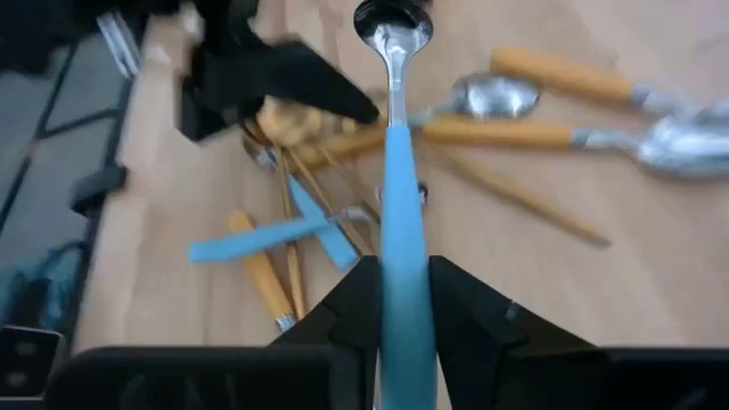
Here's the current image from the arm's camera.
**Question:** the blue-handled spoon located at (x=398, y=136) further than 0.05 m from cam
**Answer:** yep

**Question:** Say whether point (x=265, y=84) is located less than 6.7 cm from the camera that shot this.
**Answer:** nope

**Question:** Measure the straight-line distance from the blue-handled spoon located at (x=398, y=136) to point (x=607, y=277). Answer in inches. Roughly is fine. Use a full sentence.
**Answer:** The segment joining the blue-handled spoon located at (x=398, y=136) and point (x=607, y=277) has a length of 6 in.

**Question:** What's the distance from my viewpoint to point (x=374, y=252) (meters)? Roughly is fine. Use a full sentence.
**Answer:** Point (x=374, y=252) sits 0.23 m from the camera.

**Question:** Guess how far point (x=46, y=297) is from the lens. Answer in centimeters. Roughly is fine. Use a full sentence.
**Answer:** Measured from the camera, point (x=46, y=297) is 26 cm away.

